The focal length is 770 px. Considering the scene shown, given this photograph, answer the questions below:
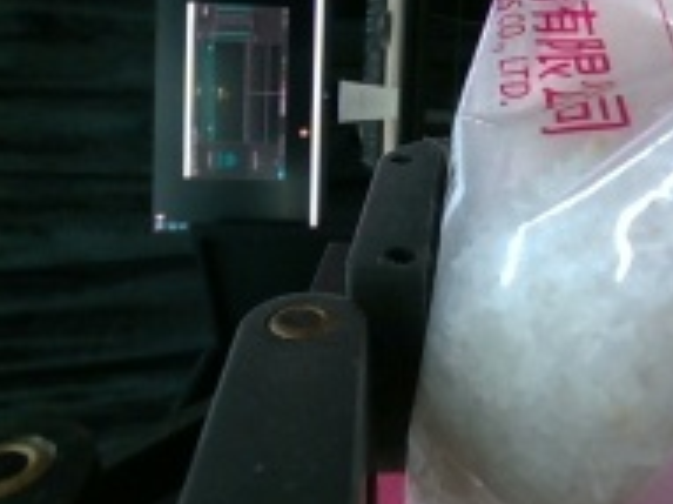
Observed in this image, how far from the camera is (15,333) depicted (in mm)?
2450

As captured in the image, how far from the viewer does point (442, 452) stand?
8.1 cm

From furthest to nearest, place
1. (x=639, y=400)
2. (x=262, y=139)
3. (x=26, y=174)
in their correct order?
(x=26, y=174) > (x=262, y=139) > (x=639, y=400)

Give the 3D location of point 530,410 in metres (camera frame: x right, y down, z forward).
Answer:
(0.019, 0.015, 0.073)

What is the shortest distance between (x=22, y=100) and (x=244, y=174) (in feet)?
2.607

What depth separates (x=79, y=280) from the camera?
7.912 feet

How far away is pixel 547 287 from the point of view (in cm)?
7.2

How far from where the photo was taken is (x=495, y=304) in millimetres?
76

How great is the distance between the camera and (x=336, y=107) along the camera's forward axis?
1.888 m

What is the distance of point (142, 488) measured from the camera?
0.076m

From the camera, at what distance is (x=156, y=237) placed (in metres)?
2.374

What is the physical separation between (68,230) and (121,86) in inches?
17.49

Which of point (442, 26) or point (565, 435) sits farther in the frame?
point (442, 26)

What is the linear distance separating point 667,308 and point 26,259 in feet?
8.232

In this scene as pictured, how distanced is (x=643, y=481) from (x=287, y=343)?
35 millimetres

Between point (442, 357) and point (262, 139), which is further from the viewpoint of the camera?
point (262, 139)

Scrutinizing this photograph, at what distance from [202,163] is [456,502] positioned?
6.205 ft

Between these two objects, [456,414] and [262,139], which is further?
[262,139]

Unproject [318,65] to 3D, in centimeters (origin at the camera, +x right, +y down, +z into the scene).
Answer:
(-3.6, -44.6, 185.3)

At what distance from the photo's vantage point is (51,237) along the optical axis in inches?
94.23

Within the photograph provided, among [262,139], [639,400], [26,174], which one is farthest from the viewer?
[26,174]

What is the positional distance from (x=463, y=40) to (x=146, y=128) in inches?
37.14

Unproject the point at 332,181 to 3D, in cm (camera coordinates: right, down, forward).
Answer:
(-0.1, -17.6, 194.0)
